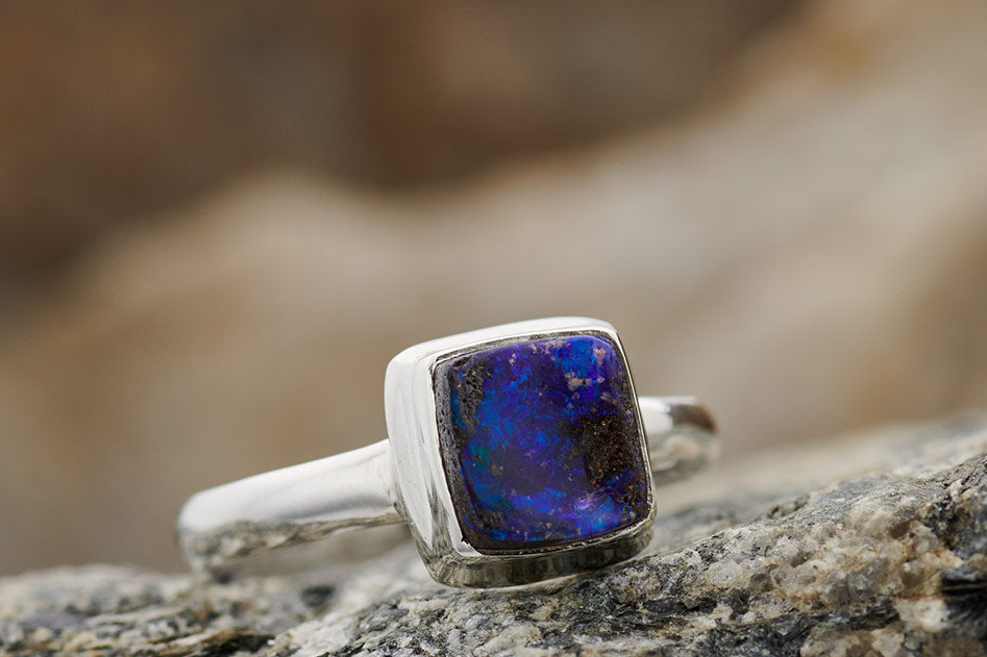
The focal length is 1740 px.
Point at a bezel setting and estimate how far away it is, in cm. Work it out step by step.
Position in the image: (433, 477)
Opposite edges: (414, 346), (556, 576)
Span in the image = √((556 - 414)² + (576 - 346)²) = 270 px
Actual span ≈ 1.0 cm
Depth = focal length · actual span / span in the image = 1740 · 1.0 / 270 = 6.4 cm
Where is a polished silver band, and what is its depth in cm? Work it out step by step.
Position in the image: (375, 493)
Opposite edges: (179, 529), (715, 429)
Span in the image = √((715 - 179)² + (529 - 429)²) = 545 px
Actual span ≈ 2.3 cm
Depth = focal length · actual span / span in the image = 1740 · 2.3 / 545 = 7.3 cm
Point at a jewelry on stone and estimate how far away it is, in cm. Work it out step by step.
Position in the image: (484, 461)
Opposite edges: (179, 529), (708, 412)
Span in the image = √((708 - 179)² + (529 - 412)²) = 542 px
Actual span ≈ 2.0 cm
Depth = focal length · actual span / span in the image = 1740 · 2.0 / 542 = 6.4 cm
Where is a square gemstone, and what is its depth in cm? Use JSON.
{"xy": [542, 444], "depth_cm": 6.4}
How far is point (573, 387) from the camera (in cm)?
6.5
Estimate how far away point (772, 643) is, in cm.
5.9
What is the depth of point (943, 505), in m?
0.060
